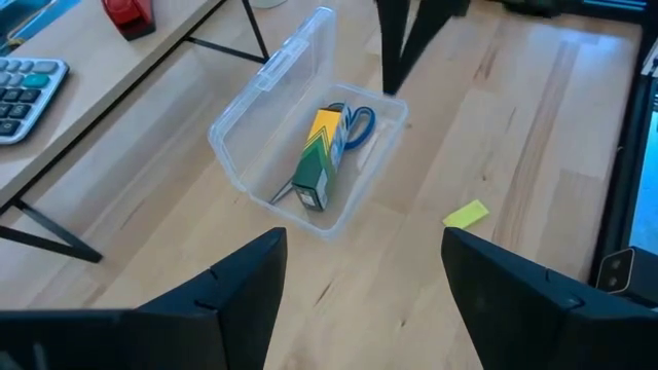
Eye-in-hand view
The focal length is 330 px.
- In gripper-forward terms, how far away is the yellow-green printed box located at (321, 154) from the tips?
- Roughly 261 millimeters ahead of the tips.
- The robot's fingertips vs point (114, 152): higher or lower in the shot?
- The robot's fingertips are lower in the shot.
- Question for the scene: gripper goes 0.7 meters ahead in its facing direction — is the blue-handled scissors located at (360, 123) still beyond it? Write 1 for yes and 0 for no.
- 0
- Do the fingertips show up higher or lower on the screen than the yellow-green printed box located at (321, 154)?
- The fingertips are lower in the picture.
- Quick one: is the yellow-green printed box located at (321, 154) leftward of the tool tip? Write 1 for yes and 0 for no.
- 1
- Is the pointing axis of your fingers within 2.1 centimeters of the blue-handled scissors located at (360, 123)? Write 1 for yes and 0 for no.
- 0
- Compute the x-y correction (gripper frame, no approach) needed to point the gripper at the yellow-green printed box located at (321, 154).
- The gripper should go 23 millimeters to the left and 34 millimeters down.
